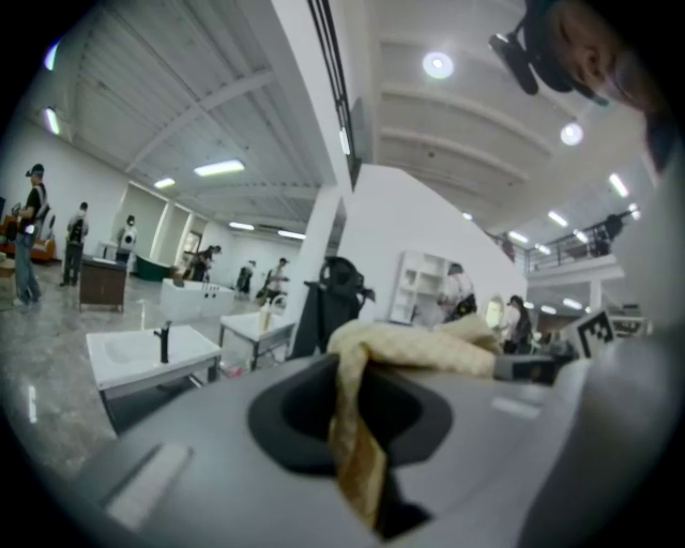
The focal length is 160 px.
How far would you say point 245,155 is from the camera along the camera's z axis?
179.1 centimetres

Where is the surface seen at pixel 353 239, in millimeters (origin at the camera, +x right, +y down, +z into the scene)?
(187, -610, 2841)

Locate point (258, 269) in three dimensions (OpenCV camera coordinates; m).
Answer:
(-2.782, -0.133, 4.937)

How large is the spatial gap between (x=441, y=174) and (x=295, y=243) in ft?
19.28

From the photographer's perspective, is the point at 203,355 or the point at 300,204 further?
the point at 300,204

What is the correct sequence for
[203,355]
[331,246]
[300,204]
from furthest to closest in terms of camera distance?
[331,246]
[300,204]
[203,355]

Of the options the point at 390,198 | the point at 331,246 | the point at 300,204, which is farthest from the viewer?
the point at 331,246

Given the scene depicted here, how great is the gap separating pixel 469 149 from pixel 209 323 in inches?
317.14

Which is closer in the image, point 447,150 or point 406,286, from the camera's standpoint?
point 406,286

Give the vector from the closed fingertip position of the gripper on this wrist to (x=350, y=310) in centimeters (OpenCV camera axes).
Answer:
(2.3, 10.7, 56.1)

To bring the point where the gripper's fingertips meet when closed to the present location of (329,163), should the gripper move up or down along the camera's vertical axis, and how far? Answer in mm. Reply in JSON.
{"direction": "up", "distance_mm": 1317}

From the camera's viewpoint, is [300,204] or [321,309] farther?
[300,204]

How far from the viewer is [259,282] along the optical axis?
4859 mm

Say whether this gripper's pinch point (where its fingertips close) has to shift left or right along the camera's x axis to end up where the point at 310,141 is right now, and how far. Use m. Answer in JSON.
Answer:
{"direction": "left", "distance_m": 0.333}

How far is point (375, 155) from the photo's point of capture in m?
4.20

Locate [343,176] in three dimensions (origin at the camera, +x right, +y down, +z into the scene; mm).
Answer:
(-4, -1409, 2127)

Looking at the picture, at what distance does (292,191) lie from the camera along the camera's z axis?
2.69 metres

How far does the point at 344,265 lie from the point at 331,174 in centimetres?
158.5

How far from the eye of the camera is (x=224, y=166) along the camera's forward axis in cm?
171.8

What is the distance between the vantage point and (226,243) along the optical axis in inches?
203.14

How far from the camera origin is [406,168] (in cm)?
516.8

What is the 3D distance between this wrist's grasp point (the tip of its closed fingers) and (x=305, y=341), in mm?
1425

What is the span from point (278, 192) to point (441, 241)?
10.327 ft

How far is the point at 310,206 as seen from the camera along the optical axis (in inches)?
133.45

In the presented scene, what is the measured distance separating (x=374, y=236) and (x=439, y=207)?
1.47 metres

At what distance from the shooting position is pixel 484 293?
241.1cm

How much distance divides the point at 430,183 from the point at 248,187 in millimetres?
6296
